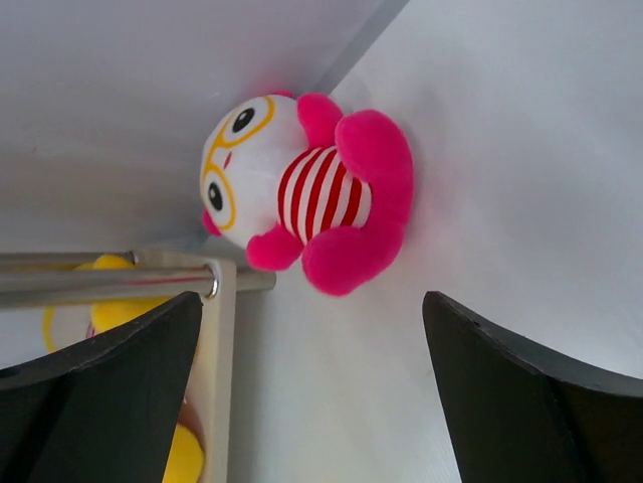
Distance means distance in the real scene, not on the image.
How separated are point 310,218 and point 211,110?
0.151 metres

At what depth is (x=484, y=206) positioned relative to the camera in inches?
9.23

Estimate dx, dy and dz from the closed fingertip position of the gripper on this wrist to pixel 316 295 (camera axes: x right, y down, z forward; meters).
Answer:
(0.000, 0.021, 0.173)

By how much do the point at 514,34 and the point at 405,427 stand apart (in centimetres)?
25.5

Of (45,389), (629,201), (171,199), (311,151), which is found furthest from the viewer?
(171,199)

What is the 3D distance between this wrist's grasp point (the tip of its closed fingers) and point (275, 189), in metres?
0.124

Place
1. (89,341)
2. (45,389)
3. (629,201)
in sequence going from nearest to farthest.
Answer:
(45,389) < (89,341) < (629,201)

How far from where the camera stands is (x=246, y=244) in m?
0.285

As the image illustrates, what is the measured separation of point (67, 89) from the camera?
25.9cm

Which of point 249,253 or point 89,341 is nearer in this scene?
point 89,341

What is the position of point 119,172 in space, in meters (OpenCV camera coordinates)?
(-0.178, -0.063, 0.344)

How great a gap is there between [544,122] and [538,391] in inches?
7.43

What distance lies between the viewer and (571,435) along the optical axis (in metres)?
0.064

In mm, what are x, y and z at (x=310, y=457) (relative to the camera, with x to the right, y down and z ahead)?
(-9, 176, 325)

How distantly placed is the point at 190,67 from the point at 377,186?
16.9cm

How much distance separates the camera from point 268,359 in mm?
362

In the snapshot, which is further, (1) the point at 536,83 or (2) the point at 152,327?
(1) the point at 536,83

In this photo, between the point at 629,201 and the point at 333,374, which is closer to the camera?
the point at 629,201

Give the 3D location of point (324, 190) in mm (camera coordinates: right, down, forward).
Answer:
(2, -32, 234)

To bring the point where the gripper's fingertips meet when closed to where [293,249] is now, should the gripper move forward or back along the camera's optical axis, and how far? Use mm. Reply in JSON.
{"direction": "forward", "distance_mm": 114}

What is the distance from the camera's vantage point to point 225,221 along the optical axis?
0.291m

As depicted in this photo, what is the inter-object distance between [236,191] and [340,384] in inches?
6.53

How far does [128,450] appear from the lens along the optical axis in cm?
9.1

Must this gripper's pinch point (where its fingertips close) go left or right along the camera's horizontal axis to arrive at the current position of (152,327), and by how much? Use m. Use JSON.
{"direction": "left", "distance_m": 0.041}

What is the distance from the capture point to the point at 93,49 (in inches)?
9.58

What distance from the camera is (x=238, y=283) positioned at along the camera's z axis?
0.335 metres

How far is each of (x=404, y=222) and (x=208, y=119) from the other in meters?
0.195
